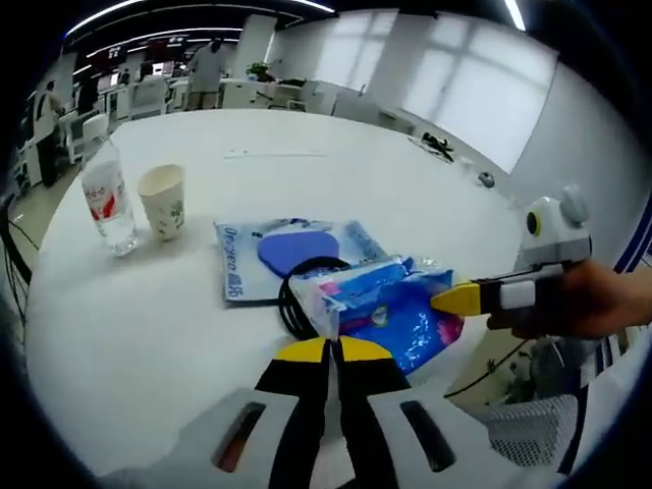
Measure the straight-line distance from the flat pale-blue plastic wipes pack at x=296, y=256 to the spot at x=510, y=243. Answer: 78.4 cm or so.
How far off is the spot at x=412, y=269 from the spot at x=178, y=188? Answer: It's about 27.0 cm.
Report the depth value at the spot at x=162, y=310. Answer: Roughly 17.0 cm from the viewpoint.
